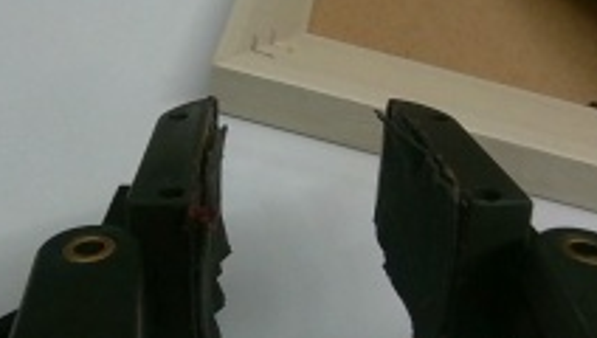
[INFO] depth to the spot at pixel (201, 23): 8 inches
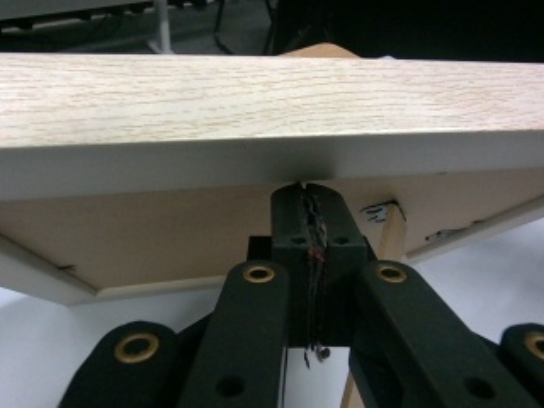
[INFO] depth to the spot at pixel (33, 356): 8 inches
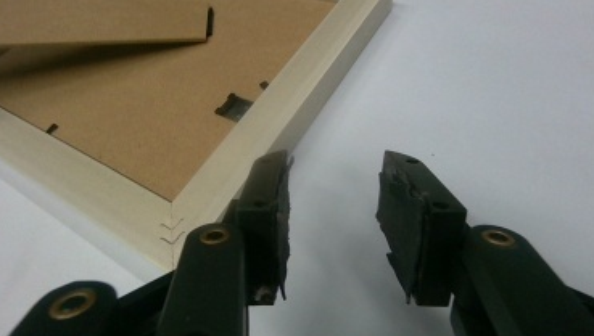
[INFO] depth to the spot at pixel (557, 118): 6 inches
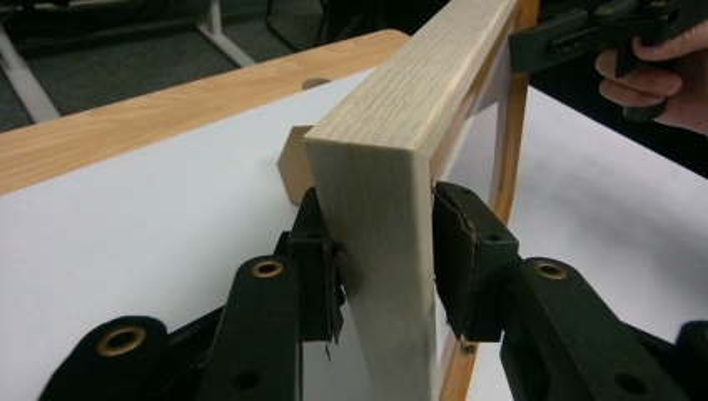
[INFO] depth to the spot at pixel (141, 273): 9 inches
